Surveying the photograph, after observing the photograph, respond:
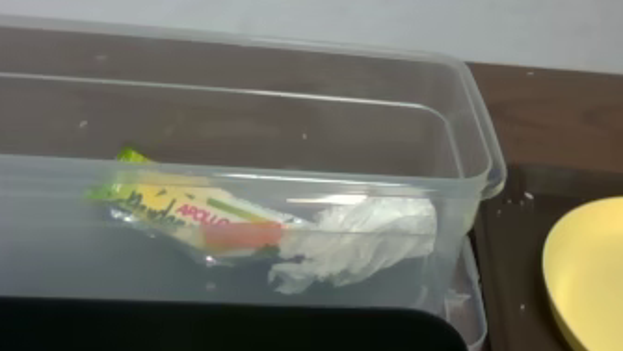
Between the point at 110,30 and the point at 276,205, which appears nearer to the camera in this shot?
the point at 276,205

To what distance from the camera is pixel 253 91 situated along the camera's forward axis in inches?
14.46

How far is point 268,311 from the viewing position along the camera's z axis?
10.54 inches

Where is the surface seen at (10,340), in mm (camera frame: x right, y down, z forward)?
(-128, 71, 276)

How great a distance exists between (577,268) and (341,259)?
15.6 centimetres

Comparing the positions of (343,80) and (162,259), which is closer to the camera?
(162,259)

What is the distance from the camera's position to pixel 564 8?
0.567m

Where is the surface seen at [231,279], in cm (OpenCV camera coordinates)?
(-3.6, 4.9, 28.9)

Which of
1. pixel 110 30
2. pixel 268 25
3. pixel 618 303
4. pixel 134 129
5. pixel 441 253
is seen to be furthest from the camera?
pixel 268 25

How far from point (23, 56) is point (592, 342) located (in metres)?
0.347

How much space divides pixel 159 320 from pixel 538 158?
1.031ft

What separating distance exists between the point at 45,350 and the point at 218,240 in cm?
8.8

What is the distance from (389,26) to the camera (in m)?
0.589

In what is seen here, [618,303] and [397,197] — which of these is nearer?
[397,197]

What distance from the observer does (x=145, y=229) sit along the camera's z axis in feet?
0.894

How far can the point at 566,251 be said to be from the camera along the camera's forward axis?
0.344 meters

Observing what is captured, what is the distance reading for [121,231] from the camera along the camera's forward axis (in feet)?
0.899

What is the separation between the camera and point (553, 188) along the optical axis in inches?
16.18

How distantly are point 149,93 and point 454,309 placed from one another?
0.703 feet

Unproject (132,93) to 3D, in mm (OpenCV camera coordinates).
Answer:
(-101, -47, 372)

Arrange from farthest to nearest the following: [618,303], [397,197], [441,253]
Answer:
1. [618,303]
2. [441,253]
3. [397,197]

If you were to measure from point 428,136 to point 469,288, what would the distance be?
0.098 m

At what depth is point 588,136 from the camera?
0.487 m
